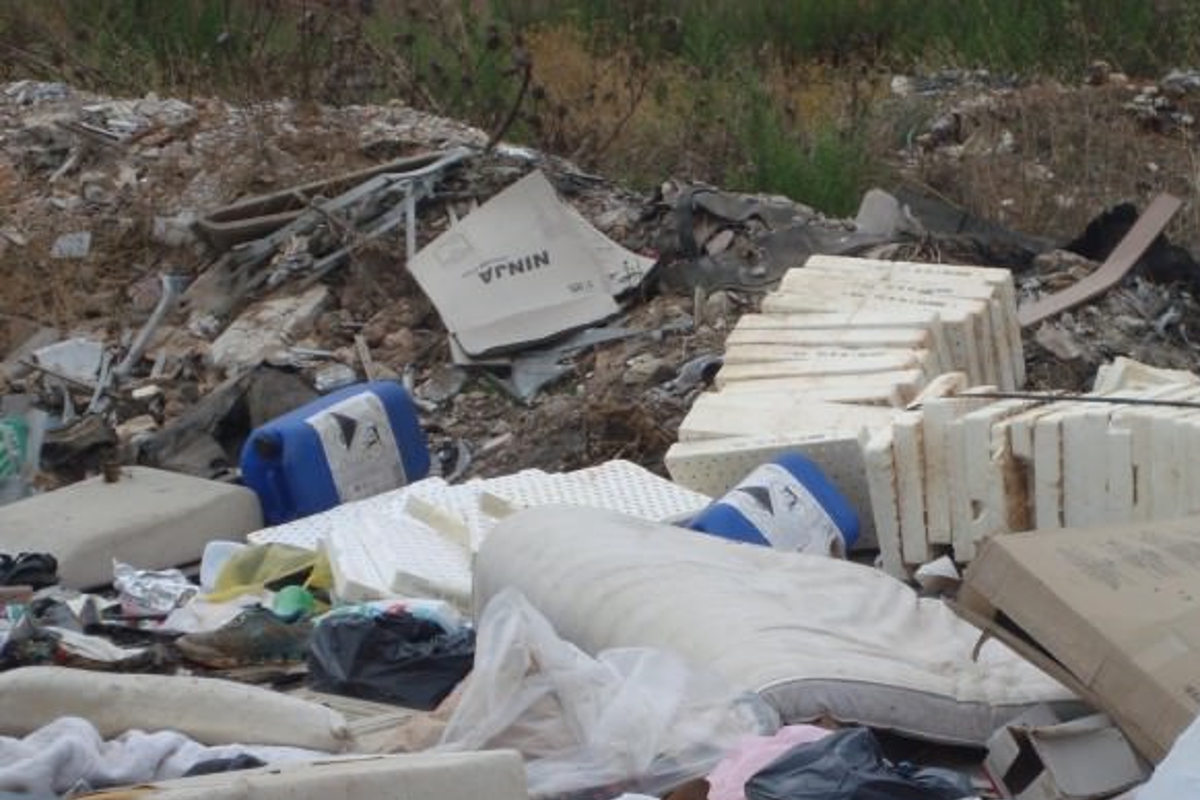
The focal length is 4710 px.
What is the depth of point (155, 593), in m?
16.992
